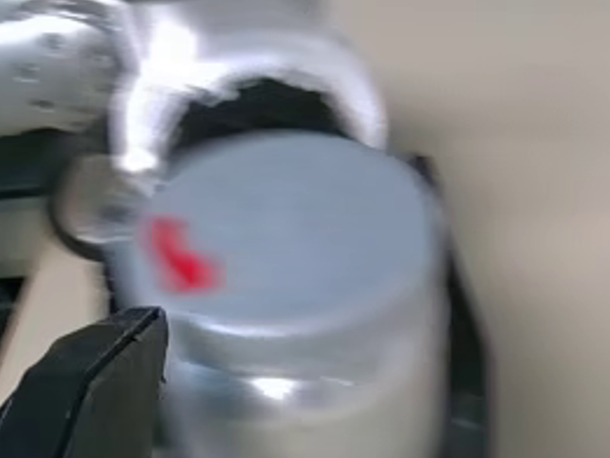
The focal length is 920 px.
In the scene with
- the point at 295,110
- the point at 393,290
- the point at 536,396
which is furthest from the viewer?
the point at 536,396

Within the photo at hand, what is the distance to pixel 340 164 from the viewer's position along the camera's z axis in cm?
15.4

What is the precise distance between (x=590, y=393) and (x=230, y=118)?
0.17 m

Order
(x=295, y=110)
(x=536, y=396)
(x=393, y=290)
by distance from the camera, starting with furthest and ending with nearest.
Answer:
(x=536, y=396) > (x=295, y=110) > (x=393, y=290)

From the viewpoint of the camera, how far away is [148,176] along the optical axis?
21.7 centimetres

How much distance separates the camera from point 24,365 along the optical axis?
13.63 inches

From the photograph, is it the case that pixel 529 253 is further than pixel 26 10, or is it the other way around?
pixel 529 253

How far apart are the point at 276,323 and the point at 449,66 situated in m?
0.37

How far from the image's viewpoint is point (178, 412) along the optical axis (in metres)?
0.15

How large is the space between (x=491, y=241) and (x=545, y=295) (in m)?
0.04

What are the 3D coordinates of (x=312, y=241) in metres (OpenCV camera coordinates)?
(0.001, 0.002, 0.141)

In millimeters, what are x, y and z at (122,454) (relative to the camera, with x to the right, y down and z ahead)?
(-22, 26, 108)

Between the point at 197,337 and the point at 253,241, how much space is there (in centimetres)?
1.7

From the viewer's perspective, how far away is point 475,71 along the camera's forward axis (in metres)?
0.47

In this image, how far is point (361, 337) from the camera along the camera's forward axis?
133 mm

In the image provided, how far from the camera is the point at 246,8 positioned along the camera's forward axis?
21.3cm

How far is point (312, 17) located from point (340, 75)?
0.02 meters

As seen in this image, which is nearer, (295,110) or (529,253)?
(295,110)

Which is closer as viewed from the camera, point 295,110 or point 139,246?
point 139,246

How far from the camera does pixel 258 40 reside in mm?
218

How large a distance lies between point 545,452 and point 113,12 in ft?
0.61

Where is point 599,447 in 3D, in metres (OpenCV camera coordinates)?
(0.095, 0.071, 0.290)

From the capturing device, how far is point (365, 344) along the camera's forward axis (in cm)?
13.4
